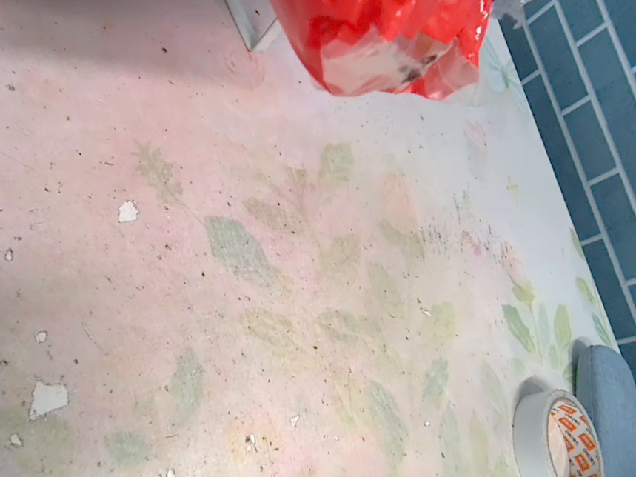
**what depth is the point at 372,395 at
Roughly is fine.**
31 centimeters

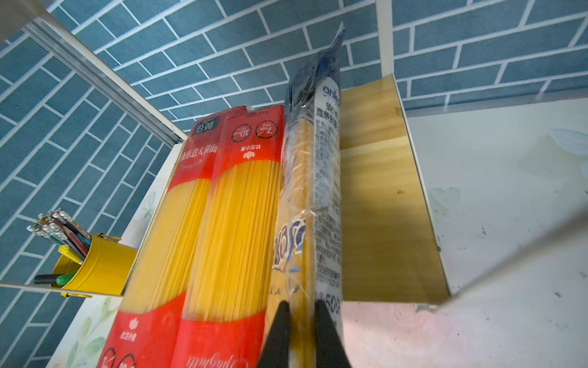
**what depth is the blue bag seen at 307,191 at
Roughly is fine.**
10 centimeters

